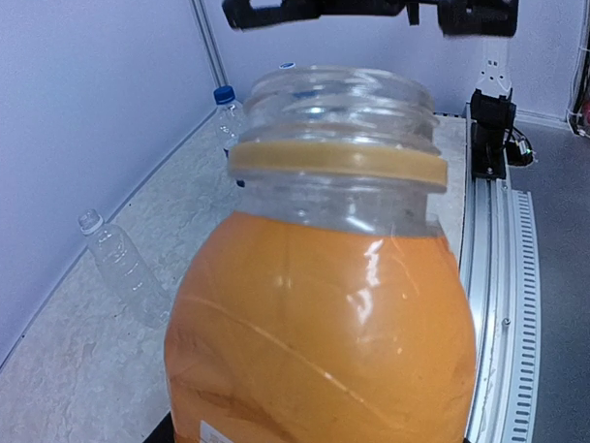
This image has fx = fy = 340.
Input: Find the depth of the spot at column 384, row 316. A rough figure will do.
Output: 53 mm
Input: Please compute the straight-line distance between the spot at column 69, row 125 and the spot at column 214, row 177. A rough figure will do.
Output: 346 mm
Input: How far off is the spot at column 516, row 48 from whoever took this picture? A rough figure will do.
Output: 612 mm
Input: Need the closer of the spot at column 282, row 64 and the spot at column 68, row 263 to the camera.
Output: the spot at column 68, row 263
